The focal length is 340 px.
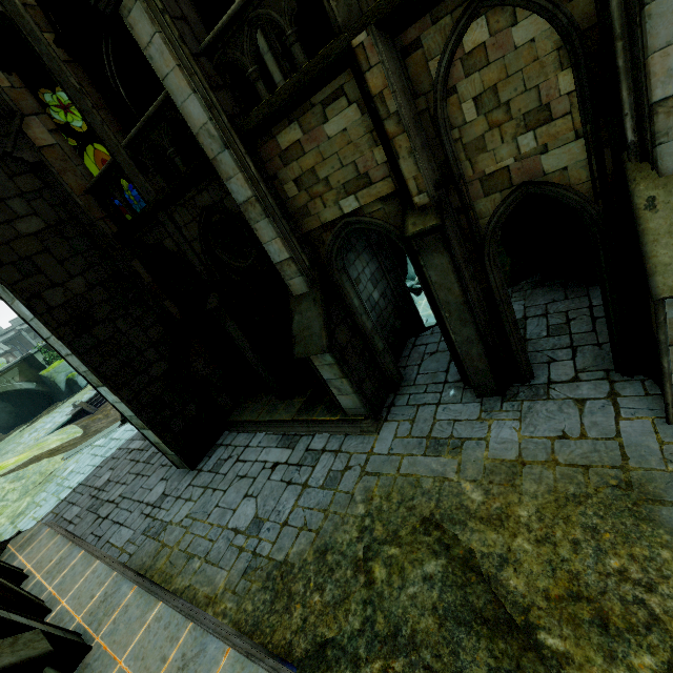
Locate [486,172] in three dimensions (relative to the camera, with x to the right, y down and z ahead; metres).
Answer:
(2.24, -2.45, 5.04)

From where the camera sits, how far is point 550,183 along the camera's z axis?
475cm

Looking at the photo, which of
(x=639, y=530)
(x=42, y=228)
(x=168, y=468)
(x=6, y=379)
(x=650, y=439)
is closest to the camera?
(x=639, y=530)

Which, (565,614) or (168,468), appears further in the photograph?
(168,468)

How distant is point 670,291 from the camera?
151 inches

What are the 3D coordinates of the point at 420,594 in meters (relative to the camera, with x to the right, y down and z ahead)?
(1.16, 3.59, 4.68)

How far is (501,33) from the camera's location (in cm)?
411

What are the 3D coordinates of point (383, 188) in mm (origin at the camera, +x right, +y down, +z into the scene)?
(803, -2535, 5773)

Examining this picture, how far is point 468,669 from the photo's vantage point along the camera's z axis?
3879mm

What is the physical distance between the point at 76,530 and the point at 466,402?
41.7ft

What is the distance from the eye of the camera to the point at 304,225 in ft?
22.5

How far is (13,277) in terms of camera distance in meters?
7.80

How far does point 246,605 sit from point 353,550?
216 centimetres

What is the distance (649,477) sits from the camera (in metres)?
4.62

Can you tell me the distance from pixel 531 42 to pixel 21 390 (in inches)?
1598

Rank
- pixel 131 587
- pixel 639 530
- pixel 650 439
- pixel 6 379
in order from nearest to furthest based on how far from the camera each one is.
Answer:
pixel 639 530, pixel 650 439, pixel 131 587, pixel 6 379

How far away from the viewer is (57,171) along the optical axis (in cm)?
863

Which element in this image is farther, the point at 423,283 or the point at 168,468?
the point at 168,468

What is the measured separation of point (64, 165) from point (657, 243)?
12395 millimetres

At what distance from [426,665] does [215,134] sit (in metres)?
8.42

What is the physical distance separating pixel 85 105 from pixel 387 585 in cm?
1091

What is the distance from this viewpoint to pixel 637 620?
143 inches

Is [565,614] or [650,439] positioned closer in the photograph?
[565,614]
